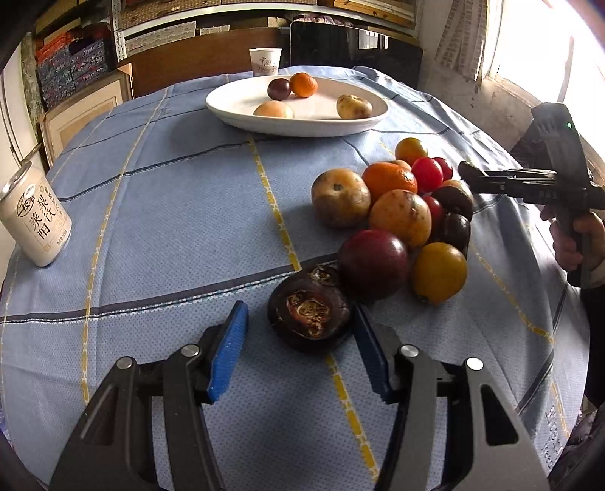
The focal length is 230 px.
Which lies at the greater depth: the spot at pixel (329,404) or the spot at pixel (161,125)?

the spot at pixel (161,125)

Give an estimate of the distance between the spot at pixel (435,296) and the spot at pixel (161,125). Give it in m.

0.397 meters

Compare the depth of the spot at pixel (239,86) and the spot at pixel (282,150). Which is farther?

the spot at pixel (239,86)

